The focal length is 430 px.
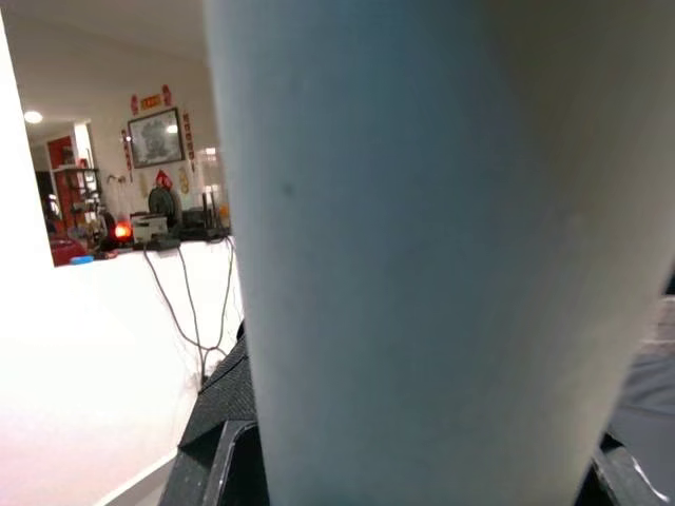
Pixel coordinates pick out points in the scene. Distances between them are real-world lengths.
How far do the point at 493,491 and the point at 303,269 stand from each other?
4.0 centimetres

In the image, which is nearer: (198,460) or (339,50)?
(339,50)

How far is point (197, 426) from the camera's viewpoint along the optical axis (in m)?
0.068

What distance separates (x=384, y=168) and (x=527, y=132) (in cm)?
1.4

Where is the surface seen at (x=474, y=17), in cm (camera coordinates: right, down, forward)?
(1.2, -2.0, 3.7)

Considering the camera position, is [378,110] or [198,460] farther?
[198,460]

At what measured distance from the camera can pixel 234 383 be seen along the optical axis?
75 millimetres

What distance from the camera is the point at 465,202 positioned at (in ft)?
0.142

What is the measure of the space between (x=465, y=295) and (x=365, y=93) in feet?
0.079

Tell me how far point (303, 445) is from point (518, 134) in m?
0.048

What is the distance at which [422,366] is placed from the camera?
0.050 metres

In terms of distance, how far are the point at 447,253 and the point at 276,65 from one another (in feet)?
0.084

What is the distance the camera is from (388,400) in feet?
0.171

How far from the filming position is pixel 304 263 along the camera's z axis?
0.049 metres

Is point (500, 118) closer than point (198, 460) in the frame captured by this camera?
Yes

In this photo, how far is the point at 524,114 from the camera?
39 millimetres

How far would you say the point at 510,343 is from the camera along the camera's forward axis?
48mm

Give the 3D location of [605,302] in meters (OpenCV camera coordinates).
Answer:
(0.031, 0.006, 0.049)

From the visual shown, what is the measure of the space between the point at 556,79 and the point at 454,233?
0.017 m

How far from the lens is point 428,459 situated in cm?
5.4

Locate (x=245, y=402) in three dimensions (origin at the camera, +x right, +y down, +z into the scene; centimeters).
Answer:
(-1.5, 2.5, 6.8)
